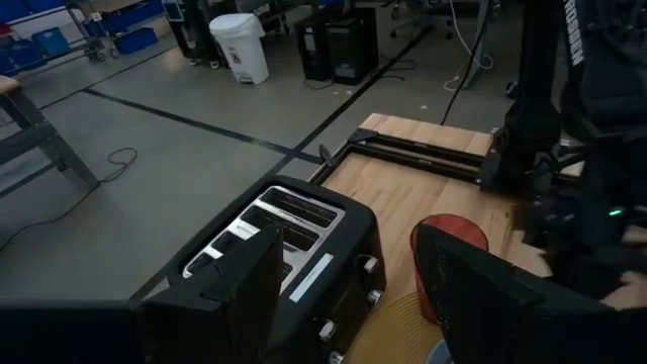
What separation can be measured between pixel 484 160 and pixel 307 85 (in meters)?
2.63

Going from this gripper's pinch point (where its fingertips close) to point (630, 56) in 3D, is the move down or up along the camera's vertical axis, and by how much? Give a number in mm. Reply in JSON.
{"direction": "up", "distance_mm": 156}

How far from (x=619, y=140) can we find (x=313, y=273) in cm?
35.6

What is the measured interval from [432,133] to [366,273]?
51.2 centimetres

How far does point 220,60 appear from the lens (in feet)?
12.30

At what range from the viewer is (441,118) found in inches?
92.79

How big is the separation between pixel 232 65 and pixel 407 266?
10.422 feet

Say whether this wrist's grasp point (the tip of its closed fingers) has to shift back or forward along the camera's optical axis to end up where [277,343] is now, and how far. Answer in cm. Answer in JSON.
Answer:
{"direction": "forward", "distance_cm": 22.3}

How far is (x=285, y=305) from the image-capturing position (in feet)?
1.19

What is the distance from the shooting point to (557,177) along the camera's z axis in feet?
2.07

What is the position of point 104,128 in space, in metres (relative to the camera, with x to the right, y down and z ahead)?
(-2.069, -0.527, 3.038)

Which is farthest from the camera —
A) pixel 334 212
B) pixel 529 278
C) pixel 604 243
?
pixel 334 212

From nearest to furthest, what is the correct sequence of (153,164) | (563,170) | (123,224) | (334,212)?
1. (334,212)
2. (563,170)
3. (123,224)
4. (153,164)

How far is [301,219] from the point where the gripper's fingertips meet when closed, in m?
0.37

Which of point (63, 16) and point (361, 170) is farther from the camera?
point (63, 16)

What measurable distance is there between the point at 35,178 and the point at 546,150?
331.9 cm

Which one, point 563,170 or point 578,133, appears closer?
point 578,133

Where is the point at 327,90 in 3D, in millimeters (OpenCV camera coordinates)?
(14, -859, 2970)

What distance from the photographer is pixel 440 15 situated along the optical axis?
3560 millimetres

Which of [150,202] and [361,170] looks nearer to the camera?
[361,170]

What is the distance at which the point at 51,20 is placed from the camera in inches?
149.62

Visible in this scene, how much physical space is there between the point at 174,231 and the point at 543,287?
204.8 cm

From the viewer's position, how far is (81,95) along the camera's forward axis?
3.81m

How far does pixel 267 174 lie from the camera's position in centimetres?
215.3

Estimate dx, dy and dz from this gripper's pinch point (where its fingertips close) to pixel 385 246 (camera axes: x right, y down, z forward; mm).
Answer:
(101, 93, 493)

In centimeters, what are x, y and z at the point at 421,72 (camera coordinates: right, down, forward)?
(87.4, -103.3, 298.5)

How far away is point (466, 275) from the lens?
0.08 m
